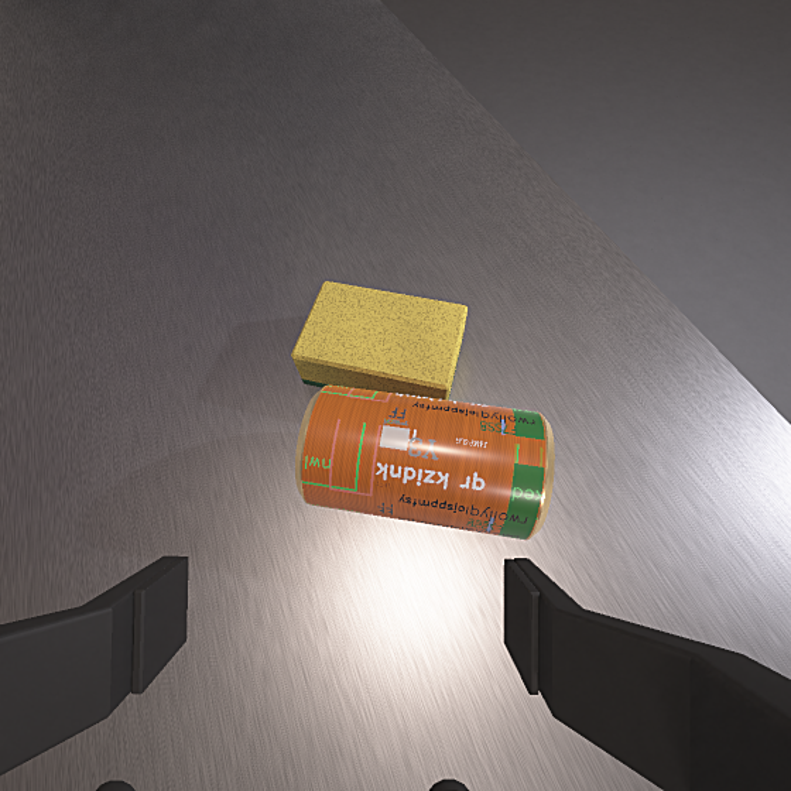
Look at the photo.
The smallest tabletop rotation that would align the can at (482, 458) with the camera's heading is 76 degrees.
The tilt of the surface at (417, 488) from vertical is 45 degrees.
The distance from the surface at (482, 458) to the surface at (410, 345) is 3.8 inches.
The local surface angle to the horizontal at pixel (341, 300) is 0 degrees.
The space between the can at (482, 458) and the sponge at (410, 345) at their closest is 0.4 inches.
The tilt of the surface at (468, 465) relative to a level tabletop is 20 degrees.
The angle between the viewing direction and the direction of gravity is 29 degrees.
